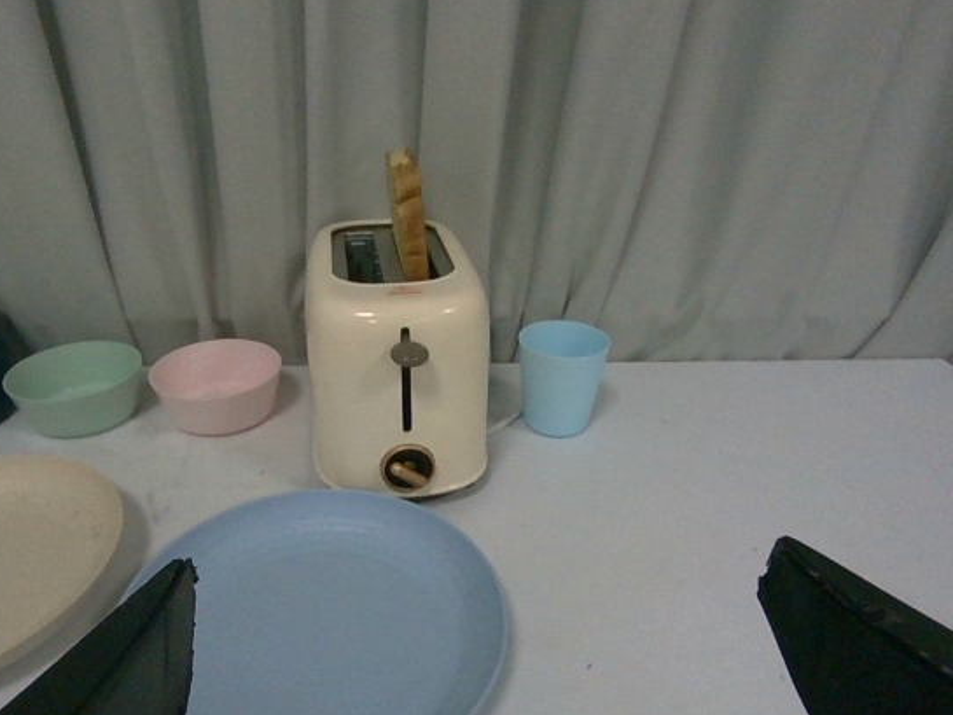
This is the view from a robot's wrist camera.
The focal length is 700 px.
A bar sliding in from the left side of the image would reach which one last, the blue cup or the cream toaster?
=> the blue cup
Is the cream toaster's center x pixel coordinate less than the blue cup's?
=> yes
